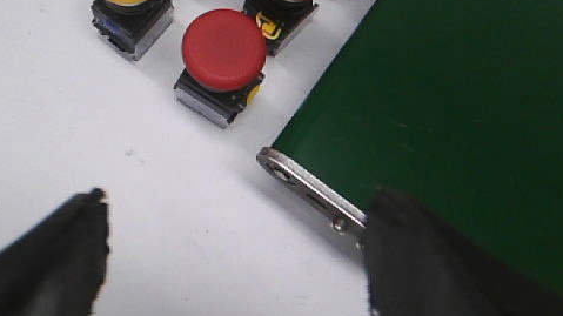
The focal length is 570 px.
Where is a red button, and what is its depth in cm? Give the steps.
Pixel: (222, 41)
Endpoints: (182, 50), (266, 50)
Size in the image = 266 - 182 = 84 px
Actual size ≈ 3.7 cm
Distance = focal length * actual size / size in the image = 570 * 3.7 / 84 = 25.1 cm
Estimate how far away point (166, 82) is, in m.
0.325
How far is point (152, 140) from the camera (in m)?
0.315
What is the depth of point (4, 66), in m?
0.320
